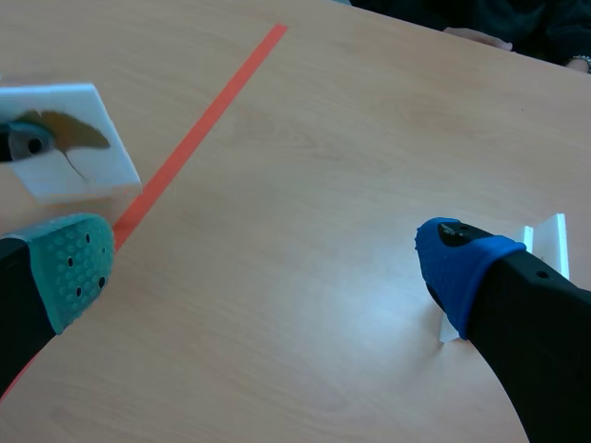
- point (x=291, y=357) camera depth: 12 inches
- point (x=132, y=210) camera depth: 15 inches
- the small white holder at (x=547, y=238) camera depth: 11 inches
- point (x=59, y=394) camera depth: 12 inches
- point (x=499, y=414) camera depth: 12 inches
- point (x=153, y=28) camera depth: 21 inches
